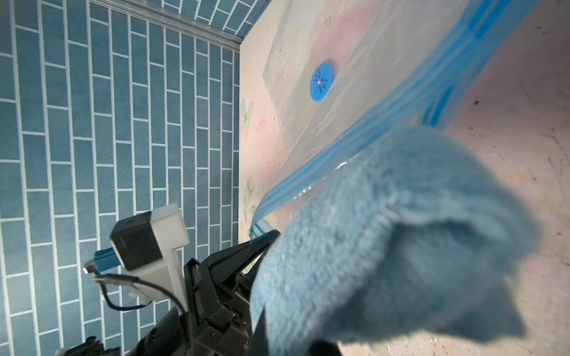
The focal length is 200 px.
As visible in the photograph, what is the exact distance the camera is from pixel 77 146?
499 millimetres

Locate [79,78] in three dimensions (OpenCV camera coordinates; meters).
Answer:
(-0.511, -0.243, 0.492)

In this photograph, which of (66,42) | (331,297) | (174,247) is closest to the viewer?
(331,297)

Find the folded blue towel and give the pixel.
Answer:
(385, 231)

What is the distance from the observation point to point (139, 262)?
0.15 m

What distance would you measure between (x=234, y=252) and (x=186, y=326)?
0.213 feet

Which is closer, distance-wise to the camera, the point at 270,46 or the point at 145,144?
the point at 270,46

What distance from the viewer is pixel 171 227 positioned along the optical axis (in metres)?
0.15

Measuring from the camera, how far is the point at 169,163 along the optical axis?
0.62 m

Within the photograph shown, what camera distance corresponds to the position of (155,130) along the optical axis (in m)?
0.59

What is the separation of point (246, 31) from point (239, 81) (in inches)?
5.59

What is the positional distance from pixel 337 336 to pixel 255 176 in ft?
1.71

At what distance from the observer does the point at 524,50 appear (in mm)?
151

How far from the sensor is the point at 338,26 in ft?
0.99

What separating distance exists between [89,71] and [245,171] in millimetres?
448

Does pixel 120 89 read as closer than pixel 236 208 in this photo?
Yes

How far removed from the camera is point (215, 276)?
0.586 feet

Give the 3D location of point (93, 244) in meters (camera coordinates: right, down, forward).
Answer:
(-0.517, 0.149, 0.531)
